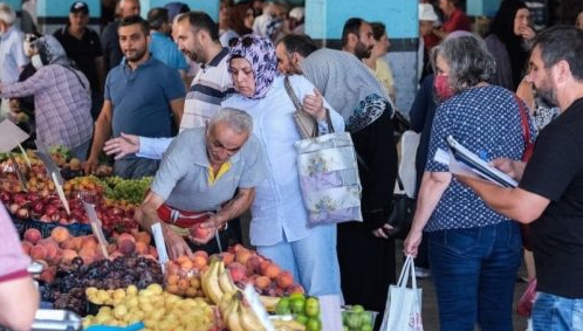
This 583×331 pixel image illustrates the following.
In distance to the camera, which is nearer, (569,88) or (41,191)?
(569,88)

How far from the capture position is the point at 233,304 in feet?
18.7

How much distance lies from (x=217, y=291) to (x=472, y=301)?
1.28 metres

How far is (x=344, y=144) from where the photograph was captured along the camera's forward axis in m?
7.49

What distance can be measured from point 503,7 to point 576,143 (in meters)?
7.38

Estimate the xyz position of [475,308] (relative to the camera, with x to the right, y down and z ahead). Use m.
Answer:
(0.86, 0.67, 7.02)

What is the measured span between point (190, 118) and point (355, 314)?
250 centimetres

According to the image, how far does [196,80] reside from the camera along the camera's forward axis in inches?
330

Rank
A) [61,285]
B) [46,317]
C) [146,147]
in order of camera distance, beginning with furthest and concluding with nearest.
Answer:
[146,147] → [61,285] → [46,317]

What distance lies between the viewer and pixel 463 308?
6975mm

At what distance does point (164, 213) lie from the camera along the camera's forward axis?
760 cm

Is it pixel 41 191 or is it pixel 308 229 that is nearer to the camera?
pixel 308 229

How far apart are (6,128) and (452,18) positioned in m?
9.44

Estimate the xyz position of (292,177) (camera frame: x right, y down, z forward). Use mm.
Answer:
(3, 60, 7655)

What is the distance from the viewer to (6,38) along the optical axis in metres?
14.5

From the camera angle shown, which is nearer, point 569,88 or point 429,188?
point 569,88

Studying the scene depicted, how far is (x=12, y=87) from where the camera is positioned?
1100cm

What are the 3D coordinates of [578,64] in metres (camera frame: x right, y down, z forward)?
(1.09, -0.38, 5.70)

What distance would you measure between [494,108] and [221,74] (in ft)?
6.46

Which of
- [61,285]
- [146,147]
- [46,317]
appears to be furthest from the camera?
[146,147]

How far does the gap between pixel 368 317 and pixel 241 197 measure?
58.5 inches

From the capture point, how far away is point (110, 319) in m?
6.21

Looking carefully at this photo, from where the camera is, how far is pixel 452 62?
23.1 feet
